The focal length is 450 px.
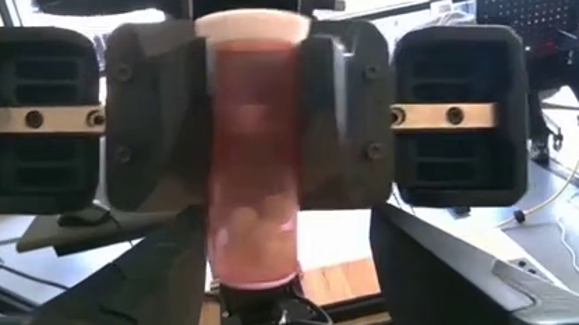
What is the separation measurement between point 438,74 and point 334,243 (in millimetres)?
700

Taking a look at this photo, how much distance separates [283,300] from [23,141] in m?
0.521

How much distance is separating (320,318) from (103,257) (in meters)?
0.487

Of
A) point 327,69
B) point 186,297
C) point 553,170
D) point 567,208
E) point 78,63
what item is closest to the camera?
point 186,297

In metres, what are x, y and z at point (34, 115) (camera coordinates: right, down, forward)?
(-0.086, -0.016, 0.145)

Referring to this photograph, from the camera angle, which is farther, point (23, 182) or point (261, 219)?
point (23, 182)

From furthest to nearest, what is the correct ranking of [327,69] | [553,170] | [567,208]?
[553,170] > [567,208] > [327,69]

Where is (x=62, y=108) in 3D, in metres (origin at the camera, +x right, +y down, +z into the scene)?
(-0.075, -0.018, 0.142)

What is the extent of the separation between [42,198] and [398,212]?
114 mm

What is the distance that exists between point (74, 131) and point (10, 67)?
3.2 cm

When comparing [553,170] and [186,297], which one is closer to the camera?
[186,297]

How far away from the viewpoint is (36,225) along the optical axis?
3.027 feet

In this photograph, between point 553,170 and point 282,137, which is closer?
point 282,137

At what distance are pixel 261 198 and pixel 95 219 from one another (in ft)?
2.872

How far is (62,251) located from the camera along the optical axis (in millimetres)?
894

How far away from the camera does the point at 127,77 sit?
129 mm

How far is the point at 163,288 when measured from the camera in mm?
67

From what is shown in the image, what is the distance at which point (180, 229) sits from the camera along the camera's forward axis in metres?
0.088

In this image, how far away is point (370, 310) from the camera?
0.639 m

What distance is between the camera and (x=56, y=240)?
877 millimetres

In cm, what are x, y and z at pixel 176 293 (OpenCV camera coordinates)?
(-1.9, 2.2, 7.5)

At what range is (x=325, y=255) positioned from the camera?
792 millimetres

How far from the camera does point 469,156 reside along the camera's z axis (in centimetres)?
15.4
